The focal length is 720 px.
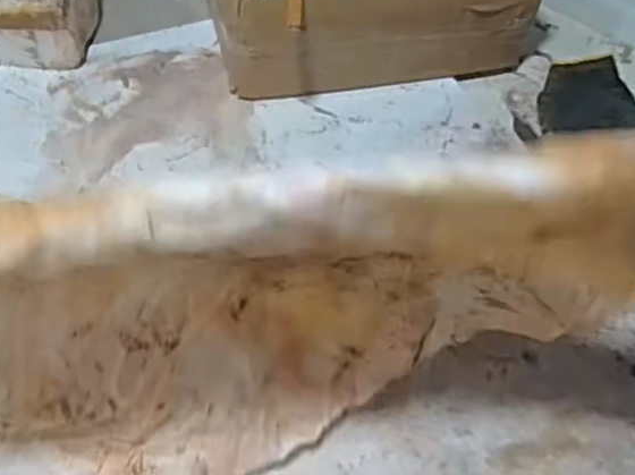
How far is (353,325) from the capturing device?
530 millimetres

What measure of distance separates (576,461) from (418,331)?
0.463ft

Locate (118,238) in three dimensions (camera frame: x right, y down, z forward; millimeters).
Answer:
(-89, 0, 311)

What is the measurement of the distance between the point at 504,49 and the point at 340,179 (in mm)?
549

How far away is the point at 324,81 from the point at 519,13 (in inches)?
8.08

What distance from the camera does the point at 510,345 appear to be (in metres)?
0.61

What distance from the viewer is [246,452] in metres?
0.51

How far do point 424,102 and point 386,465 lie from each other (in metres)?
0.39

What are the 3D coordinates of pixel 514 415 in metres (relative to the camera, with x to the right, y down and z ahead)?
(0.138, 0.129, 0.574)

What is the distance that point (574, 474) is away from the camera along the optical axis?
552 millimetres

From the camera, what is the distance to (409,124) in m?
0.76

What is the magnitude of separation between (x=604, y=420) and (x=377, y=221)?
0.33 meters

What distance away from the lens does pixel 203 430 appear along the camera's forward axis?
502 millimetres

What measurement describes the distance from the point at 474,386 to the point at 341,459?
12.0cm

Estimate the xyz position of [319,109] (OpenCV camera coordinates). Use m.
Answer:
(-0.002, -0.136, 0.762)

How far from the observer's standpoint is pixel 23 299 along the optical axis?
45.7cm

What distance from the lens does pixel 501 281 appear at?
19.40 inches

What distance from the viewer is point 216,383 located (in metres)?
0.50
